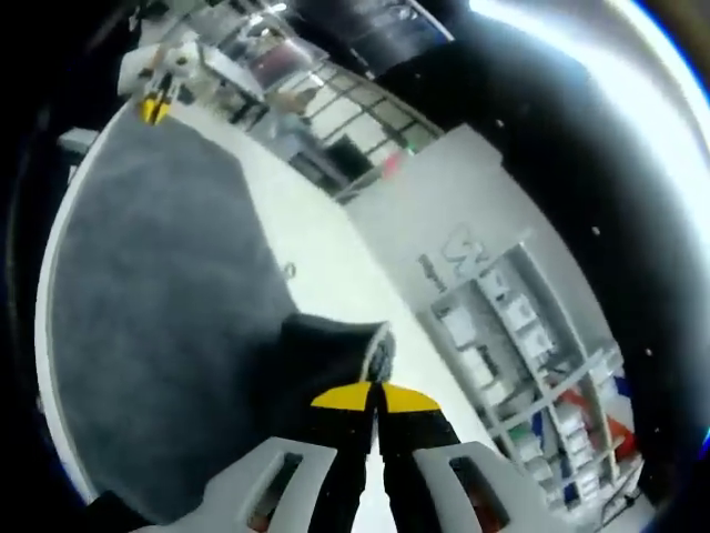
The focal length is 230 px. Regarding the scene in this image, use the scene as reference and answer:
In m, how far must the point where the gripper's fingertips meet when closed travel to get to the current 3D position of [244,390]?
0.143

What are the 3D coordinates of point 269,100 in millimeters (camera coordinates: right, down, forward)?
(-1420, -2460, 2414)

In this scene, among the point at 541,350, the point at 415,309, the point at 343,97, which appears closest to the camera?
the point at 541,350

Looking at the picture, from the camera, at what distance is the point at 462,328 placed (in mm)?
2217

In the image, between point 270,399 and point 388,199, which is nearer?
point 270,399

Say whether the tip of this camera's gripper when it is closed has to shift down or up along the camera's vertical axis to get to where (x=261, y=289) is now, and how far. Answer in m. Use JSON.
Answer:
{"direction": "up", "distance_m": 0.037}

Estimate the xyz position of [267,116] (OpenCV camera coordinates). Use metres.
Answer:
(-1.261, -1.969, 2.225)

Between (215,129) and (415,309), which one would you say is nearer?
(215,129)

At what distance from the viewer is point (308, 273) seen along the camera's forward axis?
453 mm

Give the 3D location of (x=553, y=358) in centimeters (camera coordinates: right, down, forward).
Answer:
(217.4, 98.3, 205.1)

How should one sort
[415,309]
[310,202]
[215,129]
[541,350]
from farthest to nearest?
[415,309]
[541,350]
[310,202]
[215,129]

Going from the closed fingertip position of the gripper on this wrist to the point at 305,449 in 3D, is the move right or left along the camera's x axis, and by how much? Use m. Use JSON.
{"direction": "left", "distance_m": 0.030}

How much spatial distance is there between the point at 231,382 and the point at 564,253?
3.253 meters

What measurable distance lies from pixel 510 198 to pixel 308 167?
245.6 cm

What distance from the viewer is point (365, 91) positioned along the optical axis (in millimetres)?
3896

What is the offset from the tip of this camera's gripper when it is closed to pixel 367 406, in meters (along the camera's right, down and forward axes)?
(-0.012, 0.000, -0.040)

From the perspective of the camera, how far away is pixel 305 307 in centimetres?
36.8

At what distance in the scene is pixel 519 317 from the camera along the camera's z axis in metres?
1.778

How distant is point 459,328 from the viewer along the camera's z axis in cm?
222.7

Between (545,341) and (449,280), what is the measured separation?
1328 millimetres

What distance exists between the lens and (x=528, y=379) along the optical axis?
213.4 centimetres

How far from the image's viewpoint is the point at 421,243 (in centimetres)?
282.2

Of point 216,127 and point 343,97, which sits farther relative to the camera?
point 343,97

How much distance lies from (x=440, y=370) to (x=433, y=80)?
3.686m

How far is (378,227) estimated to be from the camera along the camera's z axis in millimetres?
2996

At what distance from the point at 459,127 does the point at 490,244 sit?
171.6 centimetres

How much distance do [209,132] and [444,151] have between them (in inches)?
118.54
